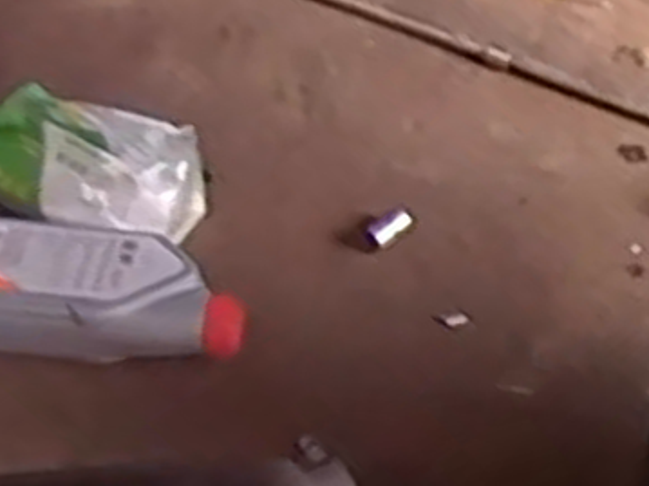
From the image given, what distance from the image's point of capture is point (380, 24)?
134.6 cm

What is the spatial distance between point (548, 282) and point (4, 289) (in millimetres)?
433

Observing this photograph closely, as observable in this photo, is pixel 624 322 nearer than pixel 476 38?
Yes

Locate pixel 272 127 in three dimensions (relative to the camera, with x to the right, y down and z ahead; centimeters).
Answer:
(-4.7, -10.6, 123.5)

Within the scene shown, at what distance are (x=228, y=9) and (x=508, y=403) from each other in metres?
0.54

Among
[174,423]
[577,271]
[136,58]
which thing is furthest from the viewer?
[136,58]

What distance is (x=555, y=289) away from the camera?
3.605ft

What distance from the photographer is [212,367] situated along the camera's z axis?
1029mm

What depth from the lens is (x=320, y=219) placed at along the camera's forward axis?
1156 millimetres

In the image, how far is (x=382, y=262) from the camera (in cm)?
111.8

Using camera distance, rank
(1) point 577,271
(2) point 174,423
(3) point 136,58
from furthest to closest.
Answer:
(3) point 136,58, (1) point 577,271, (2) point 174,423

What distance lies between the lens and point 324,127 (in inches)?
48.83

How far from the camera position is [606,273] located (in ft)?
3.63

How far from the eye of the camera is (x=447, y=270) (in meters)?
1.11

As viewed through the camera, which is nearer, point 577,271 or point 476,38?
point 577,271

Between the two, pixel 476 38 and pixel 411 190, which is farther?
pixel 476 38

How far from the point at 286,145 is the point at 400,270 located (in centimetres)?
18.0

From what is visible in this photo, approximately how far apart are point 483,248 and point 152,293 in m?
0.29

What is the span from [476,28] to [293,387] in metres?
0.49

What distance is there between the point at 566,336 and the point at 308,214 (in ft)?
0.83

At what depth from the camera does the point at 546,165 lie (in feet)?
3.94

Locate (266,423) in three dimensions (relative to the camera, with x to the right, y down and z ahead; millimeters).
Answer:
(-42, 135, 1000)

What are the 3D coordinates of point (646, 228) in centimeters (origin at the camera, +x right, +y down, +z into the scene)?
(28.2, -1.3, 114.2)
